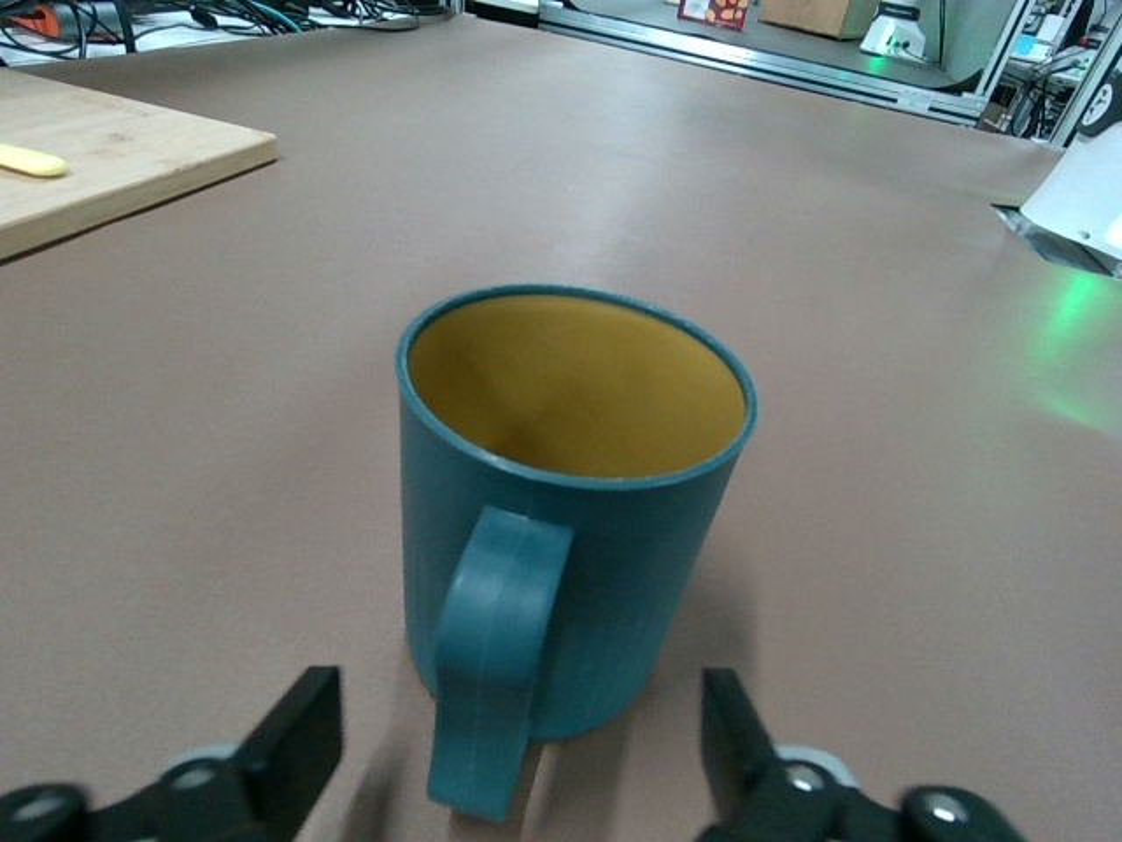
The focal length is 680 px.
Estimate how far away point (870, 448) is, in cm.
31.6
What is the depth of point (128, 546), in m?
0.206
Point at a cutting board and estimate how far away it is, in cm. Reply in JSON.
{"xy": [134, 156], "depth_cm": 42.6}
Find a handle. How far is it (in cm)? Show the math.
Pixel: (500, 597)
Edges: (436, 651), (537, 673)
Size in the image = √((537 - 436)² + (673 - 651)²) = 103 px
Actual size ≈ 1.7 cm
Depth = focal length · actual size / size in the image = 680 · 1.7 / 103 = 11.2 cm
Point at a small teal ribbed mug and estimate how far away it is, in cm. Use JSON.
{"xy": [579, 421], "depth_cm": 19.5}
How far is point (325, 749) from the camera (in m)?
0.142
